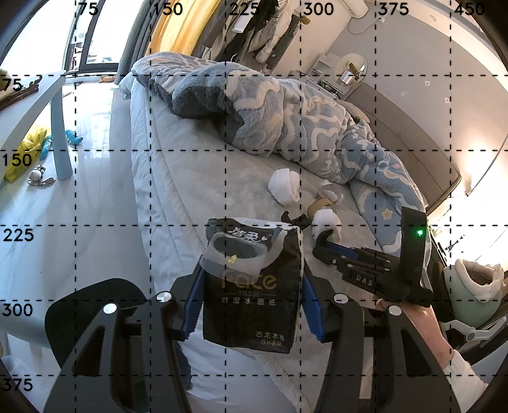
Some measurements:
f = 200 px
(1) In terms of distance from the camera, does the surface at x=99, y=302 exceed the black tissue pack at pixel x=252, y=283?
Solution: Yes.
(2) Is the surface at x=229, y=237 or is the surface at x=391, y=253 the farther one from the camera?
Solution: The surface at x=391, y=253.
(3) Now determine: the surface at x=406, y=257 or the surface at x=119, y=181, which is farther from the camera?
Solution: The surface at x=119, y=181.
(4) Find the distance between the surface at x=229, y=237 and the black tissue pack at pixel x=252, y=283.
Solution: 1.1 inches.
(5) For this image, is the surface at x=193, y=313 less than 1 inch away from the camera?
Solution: No.
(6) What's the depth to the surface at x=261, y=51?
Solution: 59.3 inches.
